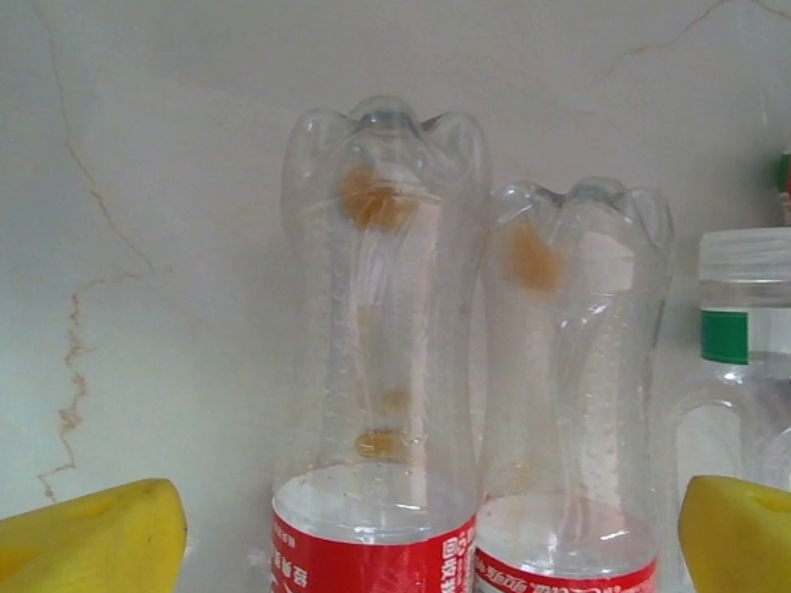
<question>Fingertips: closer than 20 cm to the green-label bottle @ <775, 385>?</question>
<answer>yes</answer>
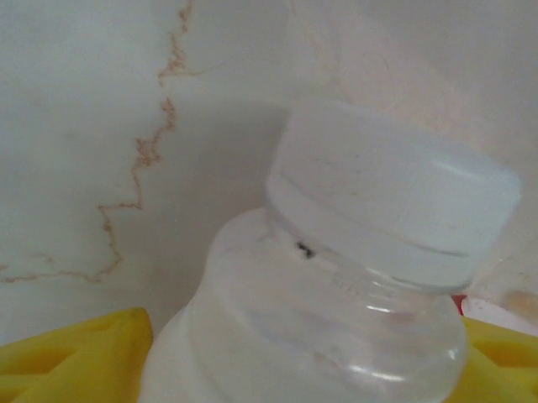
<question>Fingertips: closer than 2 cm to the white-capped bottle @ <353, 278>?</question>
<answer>no</answer>
